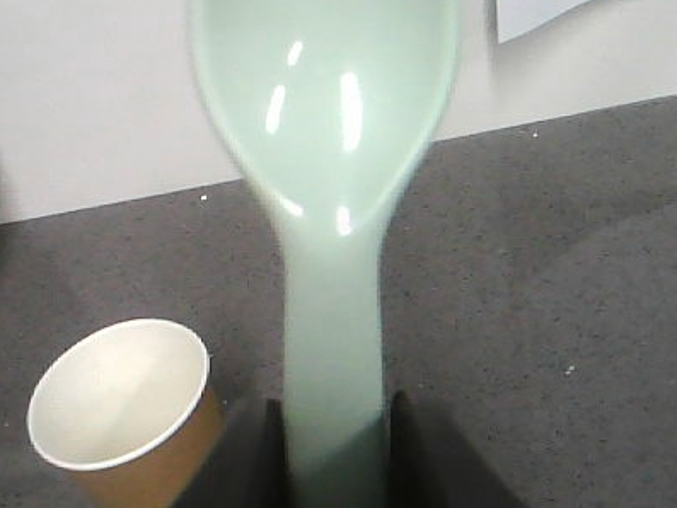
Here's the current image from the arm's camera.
The camera sees the point at (x=81, y=444) at a depth of 427 mm.
Checking the point at (x=432, y=33) against the point at (x=386, y=295), the one with less depth is the point at (x=432, y=33).
The point at (x=439, y=157) is at a depth of 720 mm.
The point at (x=595, y=381) has a depth from the camera of 519 mm.
The distance between the lens and the point at (x=24, y=232) is 759 mm.
The point at (x=248, y=173) sits 123 mm from the camera.
From the point at (x=432, y=33) to the point at (x=24, y=232) it is 697 mm.
